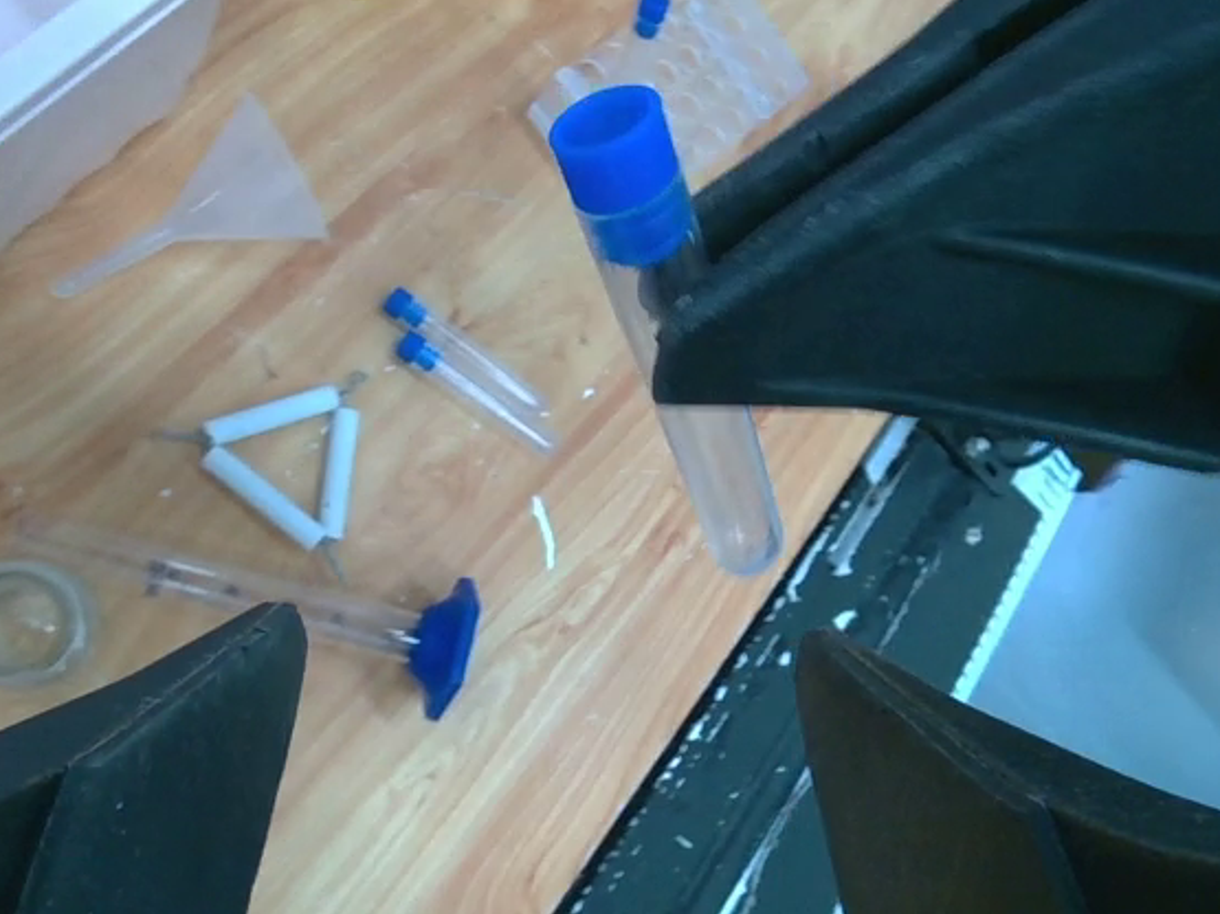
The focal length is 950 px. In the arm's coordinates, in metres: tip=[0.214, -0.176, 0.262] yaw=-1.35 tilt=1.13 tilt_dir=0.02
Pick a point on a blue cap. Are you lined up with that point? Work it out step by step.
Blue cap: pixel (612, 143)
Going straight down, the gripper lands at: (294, 684)
Error right in the image ≈ -0.019 m, after correcting for the viewing angle (in raw pixels, the point is right of the landing spot)
Error up in the image ≈ 0.045 m
Image right, in the arm's axes = (cos(yaw), sin(yaw)) = (cos(-1.35), sin(-1.35)) = (0.219, -0.976)
Image up, in the arm's axes = (-sin(yaw), cos(yaw)) = (0.976, 0.219)
Move = error right * image right + error up * image up = -0.019 * (0.219, -0.976) + 0.045 * (0.976, 0.219) = (0.040, 0.028) m
New position = tip + move = (0.214, -0.176) + (0.040, 0.028) = (0.254, -0.148) m
Length of the move = sqrt(0.040^2 + 0.028^2) = 0.049 m
Lined up (within 0.02 m)? 0.049 >= 0.02, so no
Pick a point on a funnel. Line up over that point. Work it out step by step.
Funnel: pixel (242, 198)
Going straight down, the gripper lands at: (294, 684)
Error right in the image ≈ -0.040 m
Error up in the image ≈ 0.192 m
Image right, in the arm's axes = (cos(yaw), sin(yaw)) = (cos(-1.35), sin(-1.35)) = (0.219, -0.976)
Image up, in the arm's axes = (-sin(yaw), cos(yaw)) = (0.976, 0.219)
Move = error right * image right + error up * image up = -0.040 * (0.219, -0.976) + 0.192 * (0.976, 0.219) = (0.179, 0.081) m
New position = tip + move = (0.214, -0.176) + (0.179, 0.081) = (0.393, -0.095) m
Length of the move = sqrt(0.179^2 + 0.081^2) = 0.196 m
Lined up already (within 0.02 m)? 0.196 >= 0.02, so no
